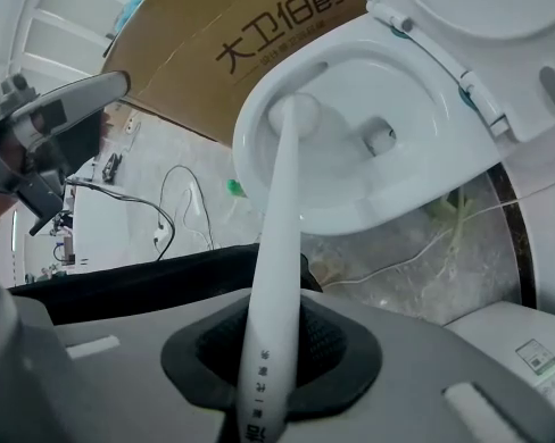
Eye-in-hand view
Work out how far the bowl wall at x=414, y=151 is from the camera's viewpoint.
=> The bowl wall at x=414, y=151 sits about 10.8 in away.
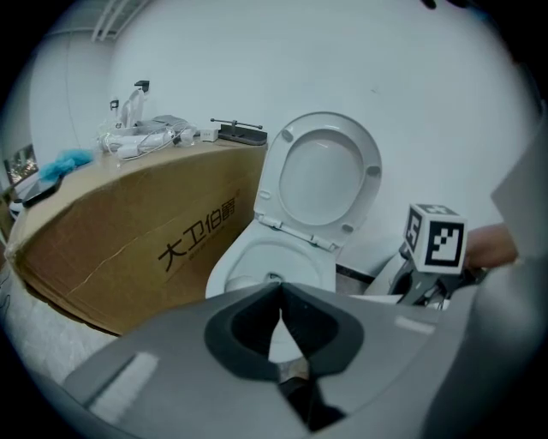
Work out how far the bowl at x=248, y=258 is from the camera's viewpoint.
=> The bowl at x=248, y=258 sits about 18.1 in away.
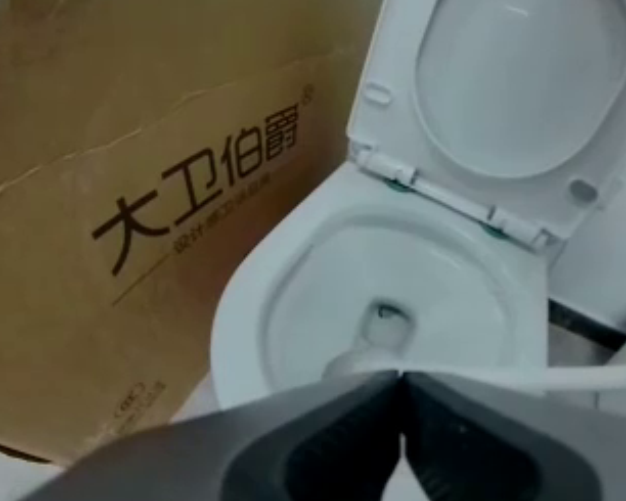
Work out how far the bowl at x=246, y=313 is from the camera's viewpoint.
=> The bowl at x=246, y=313 sits about 11.8 in away.
